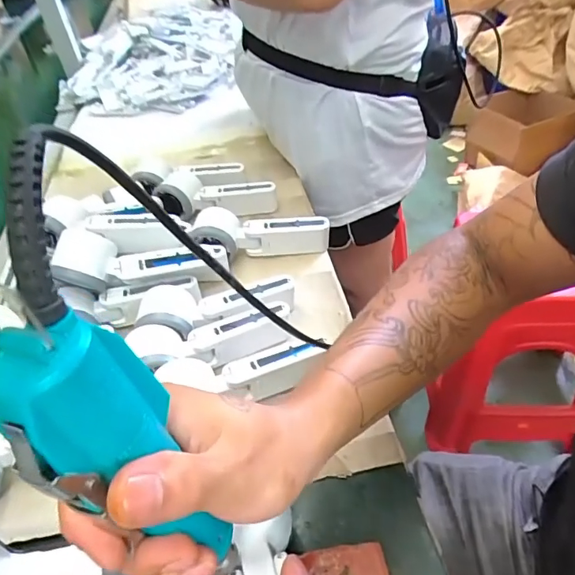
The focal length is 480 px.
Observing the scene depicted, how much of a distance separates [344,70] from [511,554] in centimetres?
58.8

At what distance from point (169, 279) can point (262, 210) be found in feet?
0.658

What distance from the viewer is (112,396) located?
16.8 centimetres

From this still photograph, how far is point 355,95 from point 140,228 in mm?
344

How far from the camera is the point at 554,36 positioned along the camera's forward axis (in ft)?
6.567

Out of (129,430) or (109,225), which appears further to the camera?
(109,225)

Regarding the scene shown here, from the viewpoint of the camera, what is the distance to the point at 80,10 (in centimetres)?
240.6

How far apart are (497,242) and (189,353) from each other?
0.933 ft

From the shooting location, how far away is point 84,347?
0.154 metres

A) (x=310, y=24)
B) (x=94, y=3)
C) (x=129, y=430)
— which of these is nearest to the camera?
(x=129, y=430)

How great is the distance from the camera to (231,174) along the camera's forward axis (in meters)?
0.700

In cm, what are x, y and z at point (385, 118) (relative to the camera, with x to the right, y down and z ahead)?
(13.7, -23.6, 67.3)

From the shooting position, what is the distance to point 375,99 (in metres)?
0.658

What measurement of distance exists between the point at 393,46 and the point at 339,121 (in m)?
0.113

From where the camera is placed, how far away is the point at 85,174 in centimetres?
81.0

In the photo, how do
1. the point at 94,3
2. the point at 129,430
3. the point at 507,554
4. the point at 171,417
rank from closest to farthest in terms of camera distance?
1. the point at 129,430
2. the point at 171,417
3. the point at 507,554
4. the point at 94,3

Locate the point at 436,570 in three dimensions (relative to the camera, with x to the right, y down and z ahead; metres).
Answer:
(0.104, 0.198, 0.337)

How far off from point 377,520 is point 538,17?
7.396 ft

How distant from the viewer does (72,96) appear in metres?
1.041

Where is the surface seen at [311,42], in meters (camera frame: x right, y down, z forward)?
(0.030, -0.305, 0.598)

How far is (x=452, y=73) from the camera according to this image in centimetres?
72.1

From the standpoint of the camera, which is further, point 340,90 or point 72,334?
point 340,90

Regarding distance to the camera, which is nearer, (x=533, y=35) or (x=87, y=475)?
(x=87, y=475)
